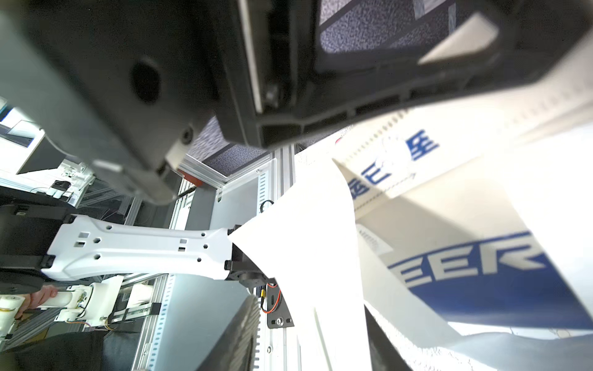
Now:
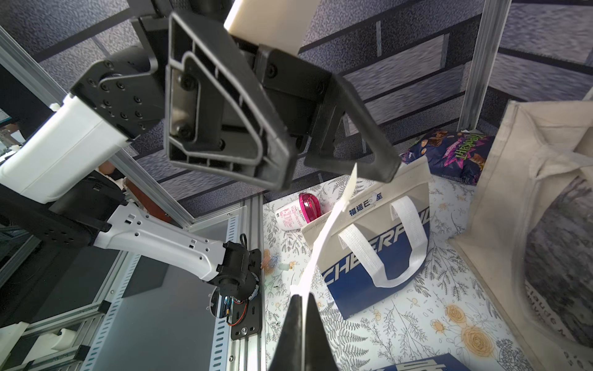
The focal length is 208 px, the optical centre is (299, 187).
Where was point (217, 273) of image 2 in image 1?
[227, 271]
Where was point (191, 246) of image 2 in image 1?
[181, 248]
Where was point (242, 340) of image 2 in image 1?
[279, 330]
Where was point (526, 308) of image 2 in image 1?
out of view
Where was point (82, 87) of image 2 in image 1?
moved
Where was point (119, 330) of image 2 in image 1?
[178, 292]
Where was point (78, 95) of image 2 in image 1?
moved
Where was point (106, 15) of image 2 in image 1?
out of view
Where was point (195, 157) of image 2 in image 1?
moved
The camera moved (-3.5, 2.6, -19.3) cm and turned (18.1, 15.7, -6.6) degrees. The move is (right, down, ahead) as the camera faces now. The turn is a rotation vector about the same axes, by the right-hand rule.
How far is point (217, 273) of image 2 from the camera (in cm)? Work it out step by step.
In image 1: (227, 271)
Lens distortion: small
Without the rotation = (227, 271) rotated by (-18.1, -15.7, 6.6) degrees = (108, 371)
Parallax in x = 108 − 217 = -109 px
Pixels from centre = 108 − 299 = -191 px
Depth = (focal length × move right − pixels from centre × move ahead) ÷ parallax = (208 × (-3.5) − (-191) × (-19.3)) ÷ (-109) = (-728 − 3686.3) ÷ (-109) = -4414.3 ÷ (-109) = 40.5 cm
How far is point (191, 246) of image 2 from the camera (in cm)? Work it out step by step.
In image 1: (181, 248)
Lens distortion: small
Without the rotation = (181, 248) rotated by (-18.1, -15.7, 6.6) degrees = (40, 334)
Parallax in x = 40 − 191 = -151 px
Pixels from centre = 40 − 299 = -259 px
Depth = (focal length × move right − pixels from centre × move ahead) ÷ parallax = (208 × (-3.5) − (-259) × (-19.3)) ÷ (-151) = (-728 − 4998.7) ÷ (-151) = -5726.7 ÷ (-151) = 37.9 cm
